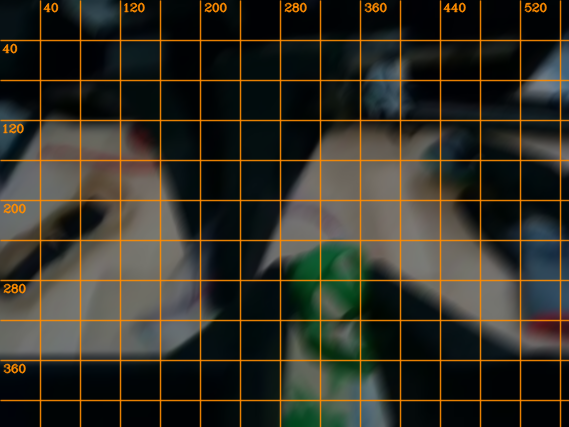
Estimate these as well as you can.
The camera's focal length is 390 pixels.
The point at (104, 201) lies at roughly 370 mm from the camera.
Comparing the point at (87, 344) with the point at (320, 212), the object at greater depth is the point at (320, 212).
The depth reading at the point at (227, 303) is 120 mm.
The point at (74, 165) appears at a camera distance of 408 mm.
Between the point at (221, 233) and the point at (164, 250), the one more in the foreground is the point at (221, 233).
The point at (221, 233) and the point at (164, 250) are 249 mm apart.
